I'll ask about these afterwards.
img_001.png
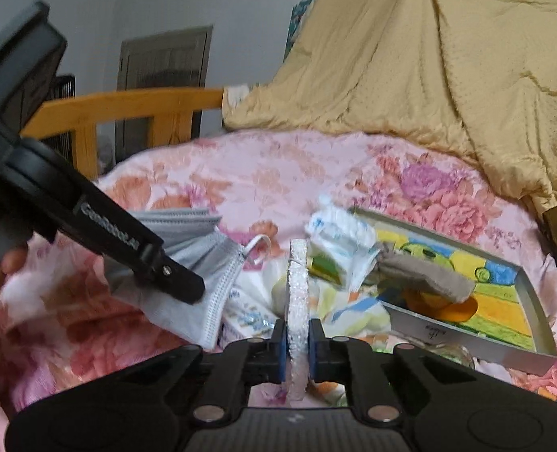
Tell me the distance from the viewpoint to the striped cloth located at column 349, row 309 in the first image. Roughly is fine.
around 251 millimeters
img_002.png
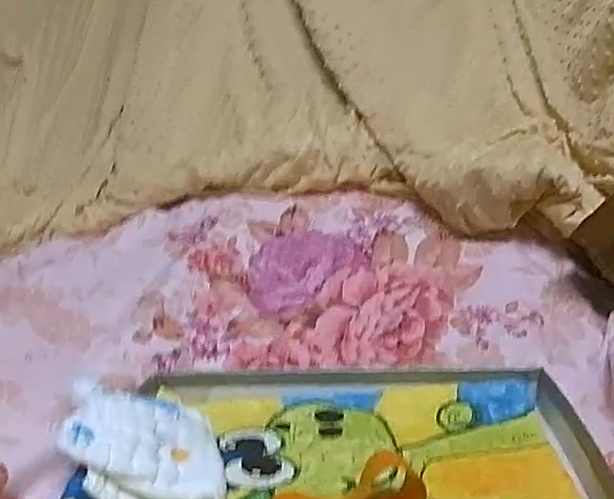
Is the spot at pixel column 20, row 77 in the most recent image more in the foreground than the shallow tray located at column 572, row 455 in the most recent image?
no
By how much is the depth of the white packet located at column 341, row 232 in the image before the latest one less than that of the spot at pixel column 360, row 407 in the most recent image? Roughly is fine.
237 millimeters
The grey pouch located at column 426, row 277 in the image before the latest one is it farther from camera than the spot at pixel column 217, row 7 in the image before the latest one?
no
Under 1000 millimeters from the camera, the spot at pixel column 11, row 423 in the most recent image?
yes
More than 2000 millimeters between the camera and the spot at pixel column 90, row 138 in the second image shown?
no
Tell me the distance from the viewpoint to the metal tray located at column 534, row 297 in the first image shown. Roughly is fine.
around 334 millimeters
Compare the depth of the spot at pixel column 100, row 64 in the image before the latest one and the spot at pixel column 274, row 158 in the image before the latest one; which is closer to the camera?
the spot at pixel column 274, row 158 in the image before the latest one
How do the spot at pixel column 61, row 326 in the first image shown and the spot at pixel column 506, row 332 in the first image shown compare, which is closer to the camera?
the spot at pixel column 61, row 326 in the first image shown
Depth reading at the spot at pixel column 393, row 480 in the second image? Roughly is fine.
around 428 millimeters
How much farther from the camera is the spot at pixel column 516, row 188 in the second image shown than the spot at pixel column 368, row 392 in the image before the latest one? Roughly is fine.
681 millimeters
